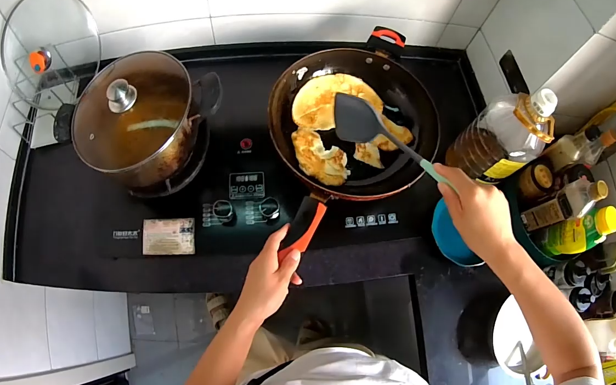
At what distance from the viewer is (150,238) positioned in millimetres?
668

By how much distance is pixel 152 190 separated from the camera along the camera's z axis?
0.66 m

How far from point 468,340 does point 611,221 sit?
437mm

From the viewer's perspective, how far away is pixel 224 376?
1.209 ft

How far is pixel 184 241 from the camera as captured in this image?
66.5 cm

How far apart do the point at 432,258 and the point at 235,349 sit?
47.4 cm

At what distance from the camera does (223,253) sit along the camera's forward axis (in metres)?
0.67

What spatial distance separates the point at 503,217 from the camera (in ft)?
1.18

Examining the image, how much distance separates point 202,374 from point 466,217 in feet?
1.24

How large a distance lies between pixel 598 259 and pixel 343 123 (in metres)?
0.79

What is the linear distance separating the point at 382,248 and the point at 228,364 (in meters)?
0.43

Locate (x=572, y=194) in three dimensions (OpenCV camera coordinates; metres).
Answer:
(0.537, 0.009, 0.533)

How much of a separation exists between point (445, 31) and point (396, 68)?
28.8cm

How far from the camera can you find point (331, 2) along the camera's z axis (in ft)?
2.31

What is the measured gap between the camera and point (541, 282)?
1.030 feet

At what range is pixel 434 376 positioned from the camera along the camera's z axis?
0.60 m

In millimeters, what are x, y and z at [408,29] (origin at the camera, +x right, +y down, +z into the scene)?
(251, -425, 771)

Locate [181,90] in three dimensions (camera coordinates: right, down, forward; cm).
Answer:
(-24.5, -18.8, 58.9)
